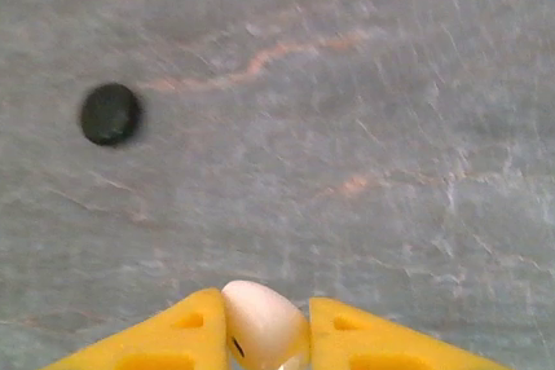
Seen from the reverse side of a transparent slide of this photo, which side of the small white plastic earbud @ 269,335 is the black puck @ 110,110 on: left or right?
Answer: Right
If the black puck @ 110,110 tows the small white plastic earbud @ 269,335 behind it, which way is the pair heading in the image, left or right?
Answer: Left
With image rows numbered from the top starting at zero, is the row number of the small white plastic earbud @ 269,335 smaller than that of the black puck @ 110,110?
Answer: No
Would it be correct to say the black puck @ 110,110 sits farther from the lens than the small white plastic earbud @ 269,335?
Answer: Yes
